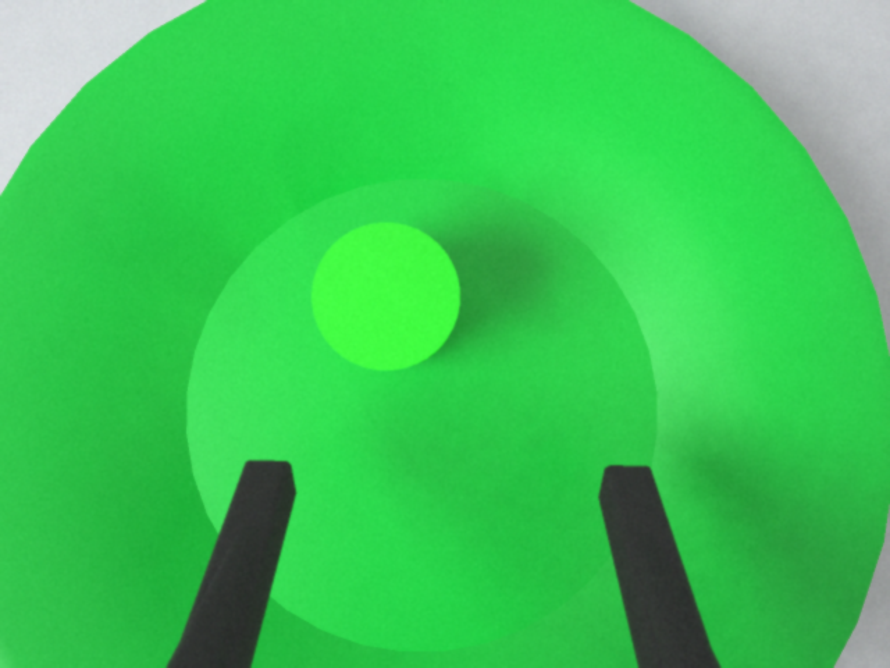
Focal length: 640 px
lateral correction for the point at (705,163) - Right
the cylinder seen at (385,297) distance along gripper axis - 1.4 centimeters
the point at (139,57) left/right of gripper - Left
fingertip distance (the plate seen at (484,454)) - 2.0 centimeters
